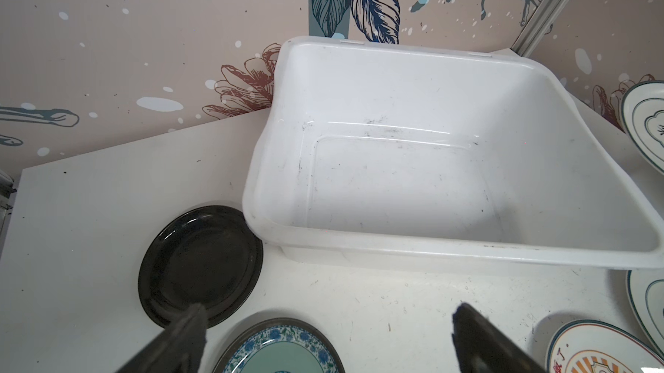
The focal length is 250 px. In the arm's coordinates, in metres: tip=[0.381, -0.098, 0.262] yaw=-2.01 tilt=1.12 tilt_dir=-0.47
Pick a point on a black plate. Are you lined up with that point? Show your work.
Black plate: pixel (202, 260)
Where the gripper would land if it went straight down: (314, 358)
Offset right in the picture ≈ -0.151 m
Offset up in the picture ≈ 0.103 m
Picture right, in the arm's axes = (cos(yaw), sin(yaw)) = (cos(-2.01), sin(-2.01)) = (-0.425, -0.905)
Picture up, in the arm's axes = (-sin(yaw), cos(yaw)) = (0.905, -0.425)
Move = offset right × picture right + offset up × picture up = -0.151 × (-0.425, -0.905) + 0.103 × (0.905, -0.425) = (0.157, 0.093) m
New position = tip + move = (0.381, -0.098) + (0.157, 0.093) = (0.538, -0.005) m
Length of the move = √(0.157² + 0.093²) = 0.182 m
Lined up (within 0.02 m)? 0.182 ≥ 0.02, so no
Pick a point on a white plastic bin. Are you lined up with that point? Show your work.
White plastic bin: pixel (428, 156)
Where the gripper would land if it went straight down: (314, 358)
Offset right in the picture ≈ 0.206 m
Offset up in the picture ≈ 0.287 m
Picture right, in the arm's axes = (cos(yaw), sin(yaw)) = (cos(-2.01), sin(-2.01)) = (-0.425, -0.905)
Picture up, in the arm's axes = (-sin(yaw), cos(yaw)) = (0.905, -0.425)
Move = offset right × picture right + offset up × picture up = 0.206 × (-0.425, -0.905) + 0.287 × (0.905, -0.425) = (0.172, -0.308) m
New position = tip + move = (0.381, -0.098) + (0.172, -0.308) = (0.553, -0.406) m
Length of the move = √(0.172² + (-0.308)²) = 0.353 m
Lined up (within 0.02 m)? 0.353 ≥ 0.02, so no
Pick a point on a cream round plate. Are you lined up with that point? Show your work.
Cream round plate: pixel (601, 362)
Where the gripper would land if it went straight down: (314, 358)
Offset right in the picture ≈ 0.355 m
Offset up in the picture ≈ -0.007 m
Picture right, in the arm's axes = (cos(yaw), sin(yaw)) = (cos(-2.01), sin(-2.01)) = (-0.425, -0.905)
Picture up, in the arm's axes = (-sin(yaw), cos(yaw)) = (0.905, -0.425)
Move = offset right × picture right + offset up × picture up = 0.355 × (-0.425, -0.905) + (-0.007) × (0.905, -0.425) = (-0.157, -0.318) m
New position = tip + move = (0.381, -0.098) + (-0.157, -0.318) = (0.224, -0.416) m
Length of the move = √((-0.157)² + (-0.318)²) = 0.355 m
Lined up (within 0.02 m)? 0.355 ≥ 0.02, so no
